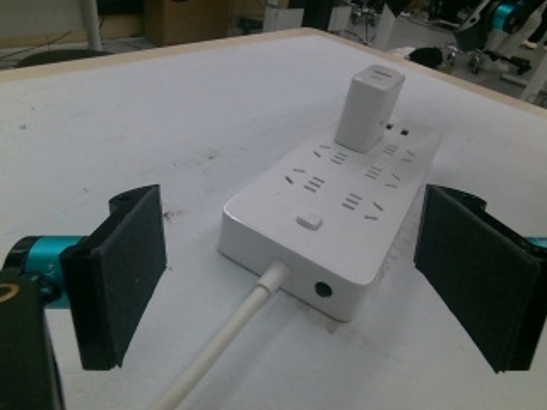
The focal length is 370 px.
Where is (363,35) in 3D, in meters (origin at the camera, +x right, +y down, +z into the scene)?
(0.625, -1.192, 2.617)

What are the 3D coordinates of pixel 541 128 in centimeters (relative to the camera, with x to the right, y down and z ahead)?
(32.6, -9.3, 46.3)

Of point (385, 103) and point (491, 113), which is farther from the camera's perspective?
point (491, 113)

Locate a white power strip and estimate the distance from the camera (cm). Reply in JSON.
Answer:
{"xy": [335, 226], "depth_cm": 20.3}

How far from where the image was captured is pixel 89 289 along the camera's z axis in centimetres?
7.0

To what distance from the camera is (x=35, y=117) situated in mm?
297

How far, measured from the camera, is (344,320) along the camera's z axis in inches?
7.43

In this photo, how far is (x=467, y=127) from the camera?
1.403 ft

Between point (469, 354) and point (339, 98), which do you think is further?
point (339, 98)

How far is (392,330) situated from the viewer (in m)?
0.193

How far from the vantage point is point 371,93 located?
0.819 feet

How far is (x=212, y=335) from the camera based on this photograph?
173mm

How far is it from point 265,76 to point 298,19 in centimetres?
195.5

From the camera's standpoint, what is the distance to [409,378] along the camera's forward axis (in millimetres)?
173

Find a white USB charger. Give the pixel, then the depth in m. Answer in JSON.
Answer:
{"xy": [368, 106], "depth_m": 0.256}

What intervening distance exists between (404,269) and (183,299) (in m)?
0.132

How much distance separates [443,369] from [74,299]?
0.174 meters

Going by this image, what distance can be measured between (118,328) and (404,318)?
164 millimetres

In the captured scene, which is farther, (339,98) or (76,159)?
(339,98)
